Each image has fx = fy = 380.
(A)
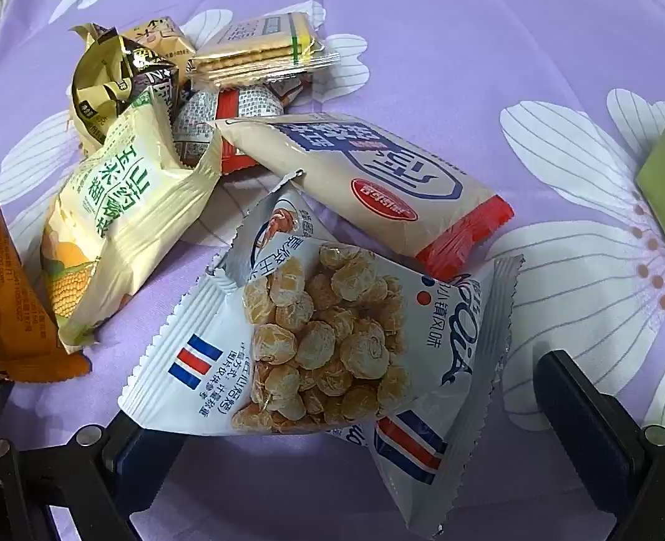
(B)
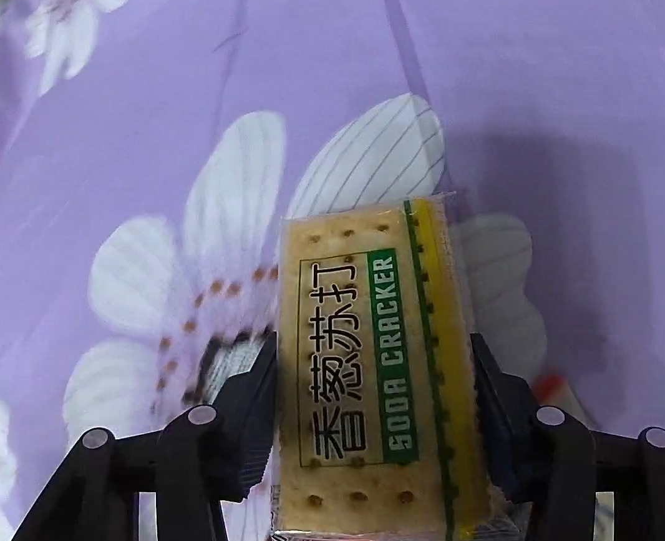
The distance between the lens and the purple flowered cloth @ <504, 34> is 6 inches.
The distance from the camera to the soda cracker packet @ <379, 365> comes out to 4 inches.
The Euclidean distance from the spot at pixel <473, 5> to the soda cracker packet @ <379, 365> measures 8 inches.
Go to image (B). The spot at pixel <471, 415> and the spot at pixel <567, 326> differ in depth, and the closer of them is the spot at pixel <471, 415>.
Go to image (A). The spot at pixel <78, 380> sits 4 inches from the camera.
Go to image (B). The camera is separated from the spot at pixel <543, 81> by 6 inches.
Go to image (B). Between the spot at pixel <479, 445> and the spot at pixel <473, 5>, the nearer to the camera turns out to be the spot at pixel <479, 445>.
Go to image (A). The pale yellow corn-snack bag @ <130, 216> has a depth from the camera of 4 inches.
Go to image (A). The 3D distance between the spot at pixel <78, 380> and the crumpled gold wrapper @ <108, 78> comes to 5 inches.
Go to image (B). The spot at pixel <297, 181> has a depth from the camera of 7 inches.
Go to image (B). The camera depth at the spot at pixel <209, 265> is 7 inches.
